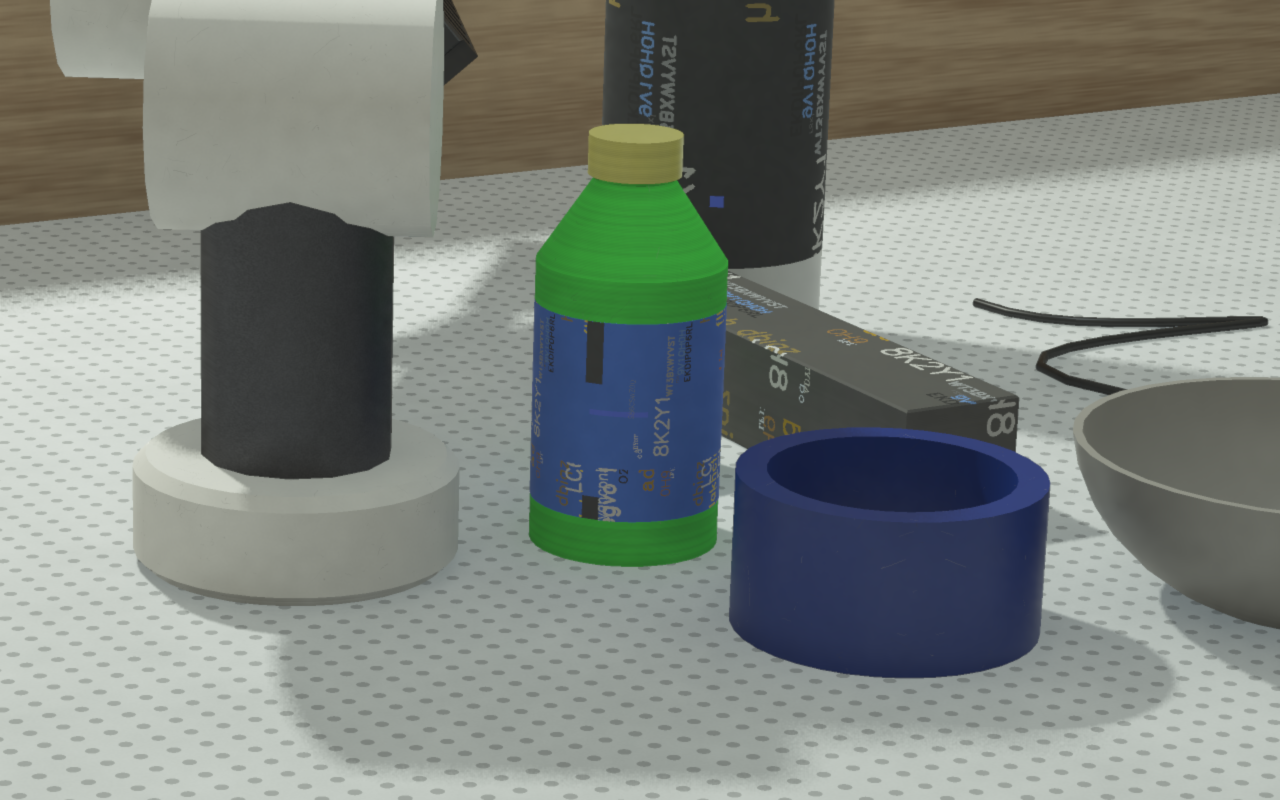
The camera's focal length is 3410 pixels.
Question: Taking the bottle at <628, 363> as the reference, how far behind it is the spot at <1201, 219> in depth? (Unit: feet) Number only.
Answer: 1.7

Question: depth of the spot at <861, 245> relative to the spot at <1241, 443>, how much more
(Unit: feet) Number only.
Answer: 1.3

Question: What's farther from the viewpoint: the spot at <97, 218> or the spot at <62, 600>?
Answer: spot at <97, 218>

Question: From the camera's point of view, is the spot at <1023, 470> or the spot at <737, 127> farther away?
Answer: spot at <737, 127>

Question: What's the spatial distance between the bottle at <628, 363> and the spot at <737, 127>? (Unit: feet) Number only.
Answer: 0.8

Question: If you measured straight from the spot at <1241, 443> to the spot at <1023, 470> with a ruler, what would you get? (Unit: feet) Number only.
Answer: 0.4

